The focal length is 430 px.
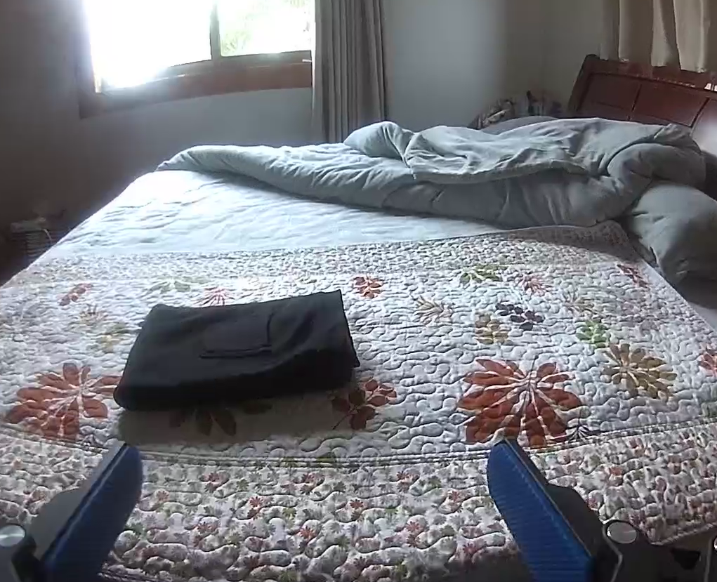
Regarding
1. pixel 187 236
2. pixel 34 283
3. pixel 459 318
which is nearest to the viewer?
pixel 459 318

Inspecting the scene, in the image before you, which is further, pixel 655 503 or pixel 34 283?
pixel 34 283

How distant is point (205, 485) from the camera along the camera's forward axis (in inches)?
15.85

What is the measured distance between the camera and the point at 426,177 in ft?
3.99

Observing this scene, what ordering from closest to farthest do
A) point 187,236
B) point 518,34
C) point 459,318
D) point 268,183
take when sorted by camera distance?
point 459,318 → point 187,236 → point 268,183 → point 518,34

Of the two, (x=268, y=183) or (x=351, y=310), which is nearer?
(x=351, y=310)

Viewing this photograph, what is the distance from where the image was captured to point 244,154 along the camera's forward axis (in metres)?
1.56

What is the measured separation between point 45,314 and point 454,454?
77.9cm

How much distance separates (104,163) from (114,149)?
0.366ft

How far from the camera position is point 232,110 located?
7.128 feet

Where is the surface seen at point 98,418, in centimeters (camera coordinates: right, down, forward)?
(-33.0, 16.0, 46.2)

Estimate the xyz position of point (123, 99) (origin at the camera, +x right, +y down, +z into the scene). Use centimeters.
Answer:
(-131.0, -113.7, 204.7)

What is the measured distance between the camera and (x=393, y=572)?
0.33 m

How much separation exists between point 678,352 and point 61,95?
295.1 centimetres

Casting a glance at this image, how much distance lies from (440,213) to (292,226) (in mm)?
418

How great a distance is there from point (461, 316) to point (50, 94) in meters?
2.64

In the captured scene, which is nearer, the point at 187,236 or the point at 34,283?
the point at 34,283

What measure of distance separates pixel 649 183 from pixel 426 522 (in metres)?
1.08

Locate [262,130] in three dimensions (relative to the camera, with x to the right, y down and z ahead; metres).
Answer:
(-0.508, -0.895, 2.232)

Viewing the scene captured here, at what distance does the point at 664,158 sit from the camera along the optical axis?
3.135 feet

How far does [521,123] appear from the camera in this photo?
5.625 ft

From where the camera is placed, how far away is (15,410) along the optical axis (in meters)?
0.45

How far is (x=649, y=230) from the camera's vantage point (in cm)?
87.1
